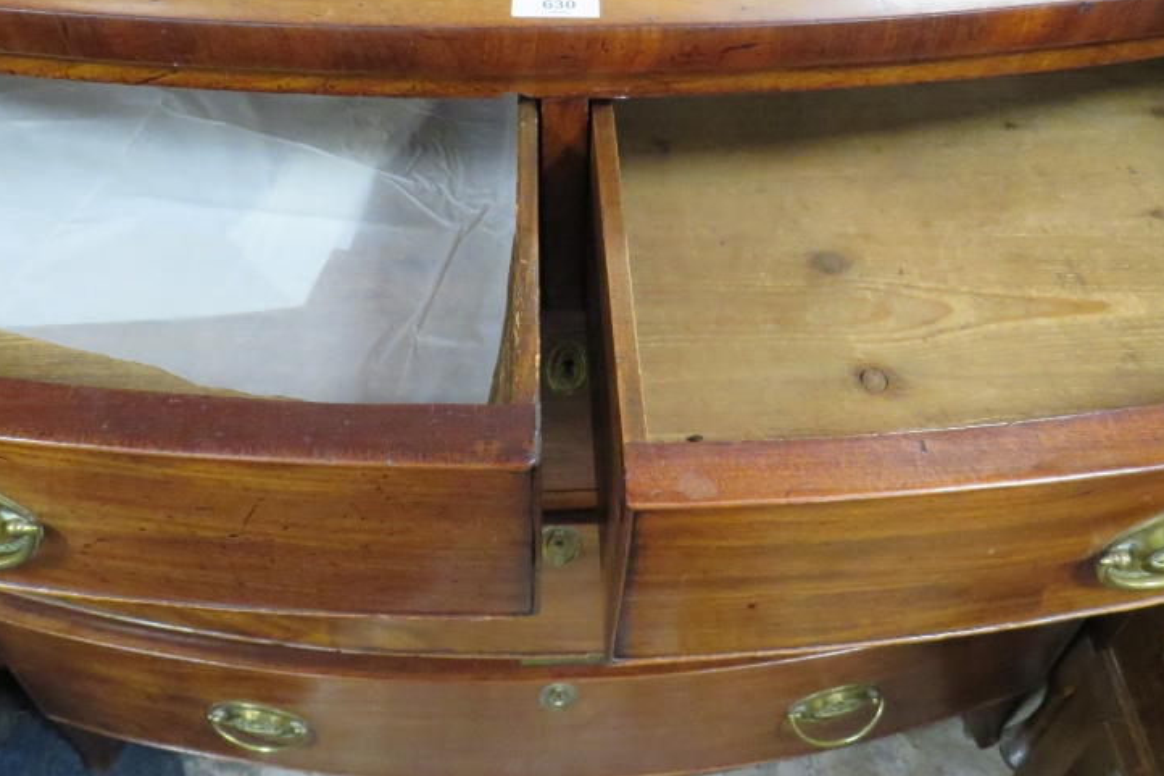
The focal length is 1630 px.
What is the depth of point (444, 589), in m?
1.023
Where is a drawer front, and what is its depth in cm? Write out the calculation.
Position in the image: (495, 699)
Opposite edges: (20, 675), (1035, 683)
Size in pixels = sqrt((1035 - 20)^2 + (683 - 675)^2) = 1015 px
True size: about 87.0 cm
Distance = focal length * true size / size in pixels = 1630 * 87.0 / 1015 = 139.7 cm
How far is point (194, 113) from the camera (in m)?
1.358
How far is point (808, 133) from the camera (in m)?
1.340
